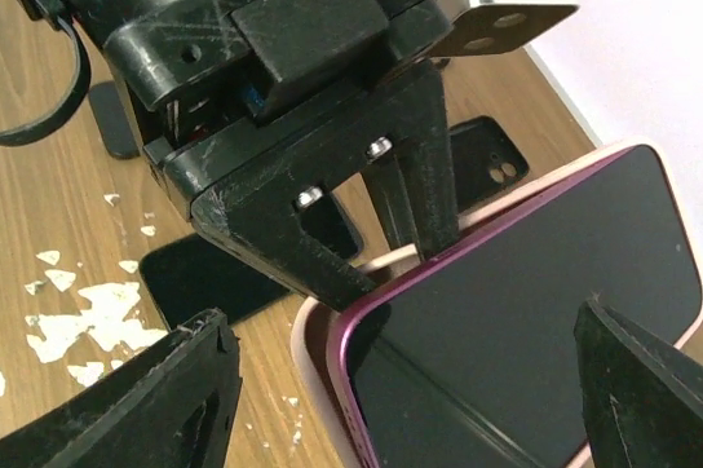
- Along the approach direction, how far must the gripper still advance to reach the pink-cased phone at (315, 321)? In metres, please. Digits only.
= 0.023
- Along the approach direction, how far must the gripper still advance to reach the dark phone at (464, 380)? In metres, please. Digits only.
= 0.014
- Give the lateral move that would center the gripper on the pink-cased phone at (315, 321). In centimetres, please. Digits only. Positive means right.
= -2.3
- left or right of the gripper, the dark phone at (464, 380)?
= right
